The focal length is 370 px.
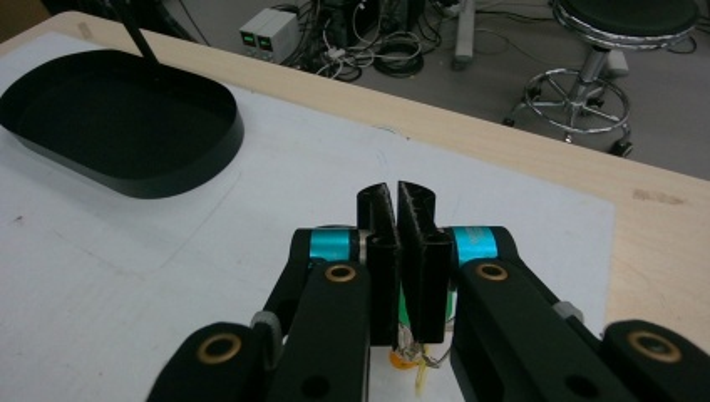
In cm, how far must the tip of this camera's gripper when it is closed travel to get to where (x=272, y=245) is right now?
21.6

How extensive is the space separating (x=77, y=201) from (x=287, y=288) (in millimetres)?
376

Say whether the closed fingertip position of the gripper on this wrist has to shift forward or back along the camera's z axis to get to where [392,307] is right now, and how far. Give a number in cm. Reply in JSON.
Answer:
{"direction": "back", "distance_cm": 2.9}

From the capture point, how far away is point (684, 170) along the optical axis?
3.846ft

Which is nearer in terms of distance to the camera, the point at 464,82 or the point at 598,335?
the point at 598,335

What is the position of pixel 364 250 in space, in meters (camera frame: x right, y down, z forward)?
(0.002, 0.012, 0.085)

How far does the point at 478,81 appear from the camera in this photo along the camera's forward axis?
1.490m

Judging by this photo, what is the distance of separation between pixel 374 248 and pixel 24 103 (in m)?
0.554

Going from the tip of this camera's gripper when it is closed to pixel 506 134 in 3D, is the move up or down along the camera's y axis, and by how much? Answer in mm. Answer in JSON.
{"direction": "up", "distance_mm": 80}

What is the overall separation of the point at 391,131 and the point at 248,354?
381 millimetres

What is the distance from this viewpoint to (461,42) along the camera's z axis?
5.057ft

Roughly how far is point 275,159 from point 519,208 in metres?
0.237

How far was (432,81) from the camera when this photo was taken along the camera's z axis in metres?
1.499

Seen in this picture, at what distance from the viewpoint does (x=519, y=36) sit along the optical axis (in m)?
1.680

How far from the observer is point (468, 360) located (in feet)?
0.237

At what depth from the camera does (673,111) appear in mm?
1333

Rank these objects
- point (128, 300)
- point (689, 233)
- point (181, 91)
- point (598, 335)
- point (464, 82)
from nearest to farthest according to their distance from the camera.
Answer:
point (598, 335) → point (128, 300) → point (689, 233) → point (181, 91) → point (464, 82)

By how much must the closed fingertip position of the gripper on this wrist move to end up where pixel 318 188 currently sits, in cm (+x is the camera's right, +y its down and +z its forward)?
(-4.3, -1.8, 23.4)

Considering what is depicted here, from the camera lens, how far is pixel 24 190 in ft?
1.195

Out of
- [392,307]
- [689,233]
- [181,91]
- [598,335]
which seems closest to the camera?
[392,307]

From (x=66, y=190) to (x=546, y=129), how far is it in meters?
1.345

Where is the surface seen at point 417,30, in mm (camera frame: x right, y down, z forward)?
(302, -811, 1735)

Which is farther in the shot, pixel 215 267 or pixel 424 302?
pixel 215 267

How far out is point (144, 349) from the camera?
264 mm

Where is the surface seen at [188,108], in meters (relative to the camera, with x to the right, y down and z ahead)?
(-0.193, -0.108, 0.421)

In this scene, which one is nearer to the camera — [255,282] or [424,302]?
[424,302]

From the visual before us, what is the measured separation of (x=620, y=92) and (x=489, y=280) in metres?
1.497
